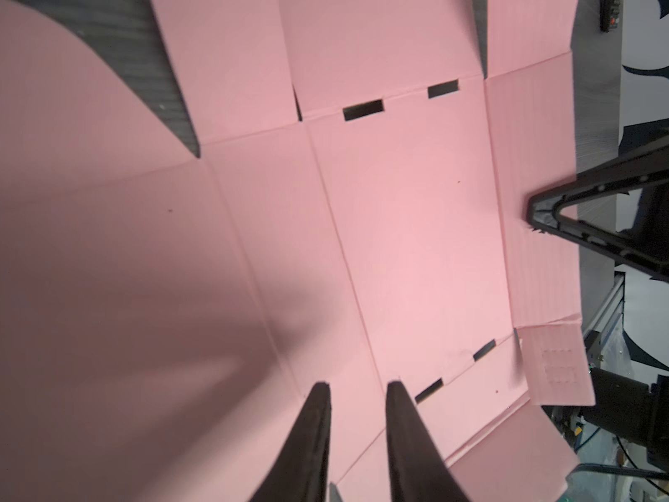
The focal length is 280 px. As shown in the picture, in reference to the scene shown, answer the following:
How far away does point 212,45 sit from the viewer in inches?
3.47

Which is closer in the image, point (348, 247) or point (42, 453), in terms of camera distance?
point (42, 453)

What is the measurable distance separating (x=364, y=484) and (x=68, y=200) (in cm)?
15.7

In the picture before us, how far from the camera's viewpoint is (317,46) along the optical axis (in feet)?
0.338

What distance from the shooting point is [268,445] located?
4.38 inches

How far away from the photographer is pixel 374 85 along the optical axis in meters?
0.116

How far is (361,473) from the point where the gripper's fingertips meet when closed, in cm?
6.7

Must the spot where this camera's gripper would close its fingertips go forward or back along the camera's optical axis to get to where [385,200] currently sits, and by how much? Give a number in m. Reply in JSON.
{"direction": "forward", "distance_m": 0.030}

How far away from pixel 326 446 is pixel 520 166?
0.520ft

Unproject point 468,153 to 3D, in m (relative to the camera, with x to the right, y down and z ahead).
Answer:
(0.074, -0.050, 0.147)

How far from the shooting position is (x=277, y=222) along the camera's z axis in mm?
104

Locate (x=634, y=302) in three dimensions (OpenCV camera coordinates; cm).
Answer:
(59.3, 9.5, 51.5)

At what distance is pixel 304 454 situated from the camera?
6.7 centimetres

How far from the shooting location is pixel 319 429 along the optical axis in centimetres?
7.5

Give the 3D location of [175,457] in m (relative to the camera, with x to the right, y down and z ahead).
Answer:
(-0.050, 0.061, 0.095)

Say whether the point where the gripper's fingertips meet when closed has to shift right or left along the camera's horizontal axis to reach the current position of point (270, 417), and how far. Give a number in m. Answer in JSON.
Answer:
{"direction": "left", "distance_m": 0.031}

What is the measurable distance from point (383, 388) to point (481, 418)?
94 millimetres

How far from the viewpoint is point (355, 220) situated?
120mm

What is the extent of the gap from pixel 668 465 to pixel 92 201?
1.563ft

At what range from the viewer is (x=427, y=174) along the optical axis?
13.6 centimetres

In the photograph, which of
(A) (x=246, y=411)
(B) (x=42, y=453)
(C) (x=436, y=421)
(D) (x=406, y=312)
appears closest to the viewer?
(B) (x=42, y=453)

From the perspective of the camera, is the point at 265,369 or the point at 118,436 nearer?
the point at 118,436

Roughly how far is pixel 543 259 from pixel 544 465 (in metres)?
0.121

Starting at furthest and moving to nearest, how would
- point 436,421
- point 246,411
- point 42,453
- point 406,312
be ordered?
point 436,421, point 406,312, point 246,411, point 42,453

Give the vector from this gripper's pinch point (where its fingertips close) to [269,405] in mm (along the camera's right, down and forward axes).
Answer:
(-31, 7, 13)

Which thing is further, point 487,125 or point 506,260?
point 506,260

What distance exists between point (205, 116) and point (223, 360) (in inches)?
2.97
